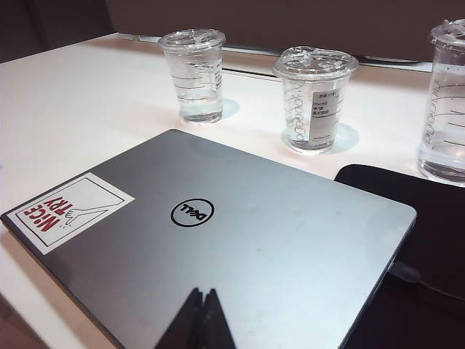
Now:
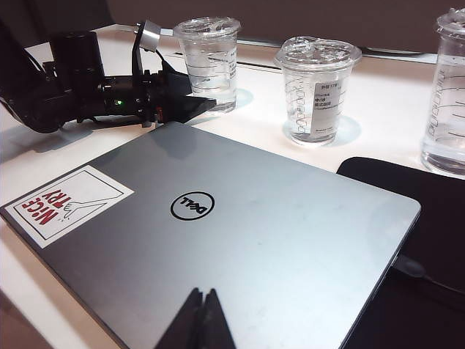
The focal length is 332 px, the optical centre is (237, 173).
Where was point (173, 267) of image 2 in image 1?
[173, 272]
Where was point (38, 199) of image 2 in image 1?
[40, 206]
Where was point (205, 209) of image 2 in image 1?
[205, 216]
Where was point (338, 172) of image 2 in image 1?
[336, 179]
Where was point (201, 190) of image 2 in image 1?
[200, 197]
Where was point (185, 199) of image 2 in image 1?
[185, 206]
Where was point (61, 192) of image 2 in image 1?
[62, 199]
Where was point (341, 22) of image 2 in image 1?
[339, 31]
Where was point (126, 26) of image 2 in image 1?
[127, 34]
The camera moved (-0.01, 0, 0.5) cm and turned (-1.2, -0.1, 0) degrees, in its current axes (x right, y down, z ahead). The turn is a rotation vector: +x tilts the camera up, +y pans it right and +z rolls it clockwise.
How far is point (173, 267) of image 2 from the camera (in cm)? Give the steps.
Same point in image 1: (173, 272)
Lens distortion: small
Corrected for the turn = (173, 272) rotated by (1.2, 0.1, 0) degrees = (174, 264)
Disparity in y = 264 - 267 = -3 px, too small to triangulate
Depth by eye ~ 24.3 cm
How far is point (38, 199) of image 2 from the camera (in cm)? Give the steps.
Same point in image 1: (40, 206)
Lens distortion: small
Corrected for the turn = (40, 206) rotated by (1.2, 0.1, 0) degrees = (41, 199)
Disparity in x = 41 - 38 = 3 px, too small to triangulate
Depth by eye ~ 32.8 cm
